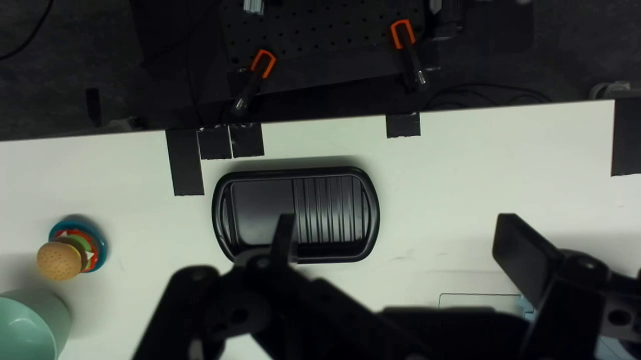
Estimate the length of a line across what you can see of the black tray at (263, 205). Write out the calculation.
Real span ≈ 26.3 cm
Edge pixels: (212, 220), (380, 212)
Span in the image = sqrt((380 - 212)^2 + (220 - 212)^2) = 168 px
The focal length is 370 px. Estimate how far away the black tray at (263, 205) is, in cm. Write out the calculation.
Depth = focal length * real span / span in the image = 370 * 26.3 / 168 = 57.9 cm
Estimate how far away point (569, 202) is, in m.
0.559
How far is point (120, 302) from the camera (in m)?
0.660
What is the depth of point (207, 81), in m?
0.550
